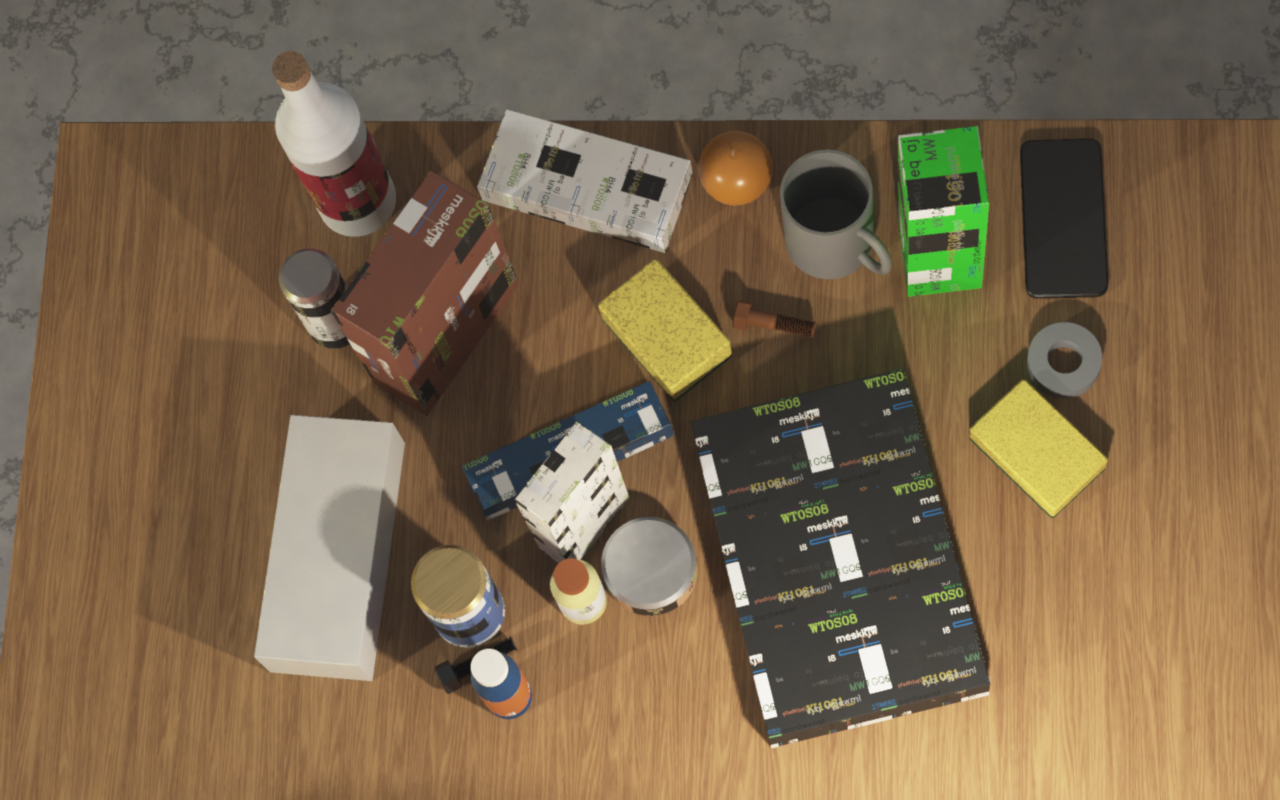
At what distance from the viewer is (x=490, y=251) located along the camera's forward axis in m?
2.400

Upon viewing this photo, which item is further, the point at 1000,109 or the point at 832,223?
the point at 1000,109

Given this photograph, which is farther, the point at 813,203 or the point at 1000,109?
the point at 1000,109

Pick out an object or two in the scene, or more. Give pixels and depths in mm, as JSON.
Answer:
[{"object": "bolt", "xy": [769, 320], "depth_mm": 2467}, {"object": "can", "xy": [314, 294], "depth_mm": 2393}]

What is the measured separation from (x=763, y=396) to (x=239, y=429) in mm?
491

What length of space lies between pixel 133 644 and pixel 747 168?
713 mm

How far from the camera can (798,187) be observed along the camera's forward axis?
246.4 cm

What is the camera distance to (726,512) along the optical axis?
2385 mm

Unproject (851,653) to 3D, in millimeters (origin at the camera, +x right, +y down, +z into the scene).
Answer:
(184, 221, 2335)

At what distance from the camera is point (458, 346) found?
246.2cm

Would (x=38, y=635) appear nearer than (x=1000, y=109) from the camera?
Yes

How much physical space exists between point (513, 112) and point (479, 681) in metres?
0.574

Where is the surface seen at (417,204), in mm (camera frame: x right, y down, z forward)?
(-194, -170, 2333)

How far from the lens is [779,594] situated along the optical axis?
7.734 feet

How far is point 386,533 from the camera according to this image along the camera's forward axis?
2432 mm

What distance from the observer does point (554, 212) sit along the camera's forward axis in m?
2.513

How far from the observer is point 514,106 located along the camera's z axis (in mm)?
3583

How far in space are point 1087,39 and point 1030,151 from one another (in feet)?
3.550
